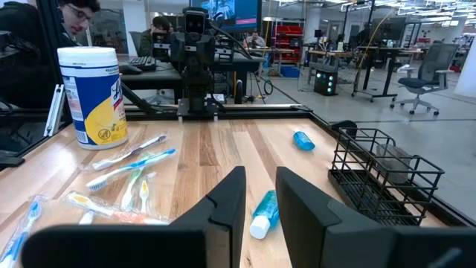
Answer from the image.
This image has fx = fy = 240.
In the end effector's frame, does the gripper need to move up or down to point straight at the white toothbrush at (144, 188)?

down

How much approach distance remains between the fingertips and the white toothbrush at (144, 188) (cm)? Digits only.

25

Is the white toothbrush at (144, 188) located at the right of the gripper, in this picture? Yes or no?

No.

